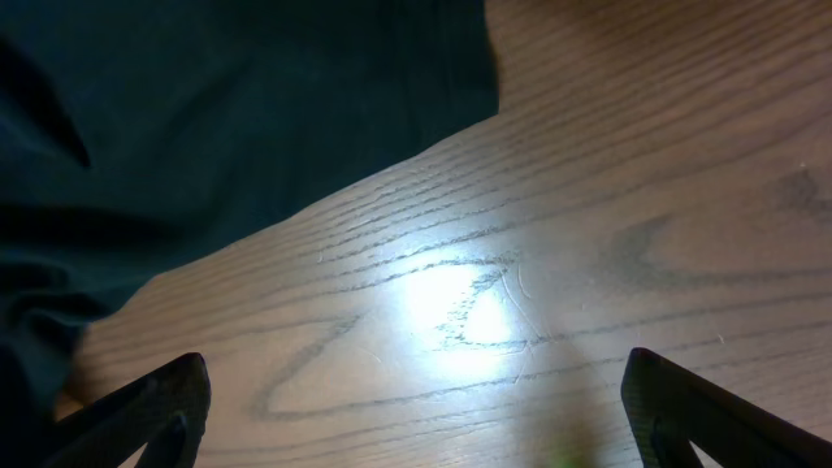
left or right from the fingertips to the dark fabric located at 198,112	left
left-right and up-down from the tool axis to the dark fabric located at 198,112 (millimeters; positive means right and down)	-102, -40
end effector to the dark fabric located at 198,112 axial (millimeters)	131
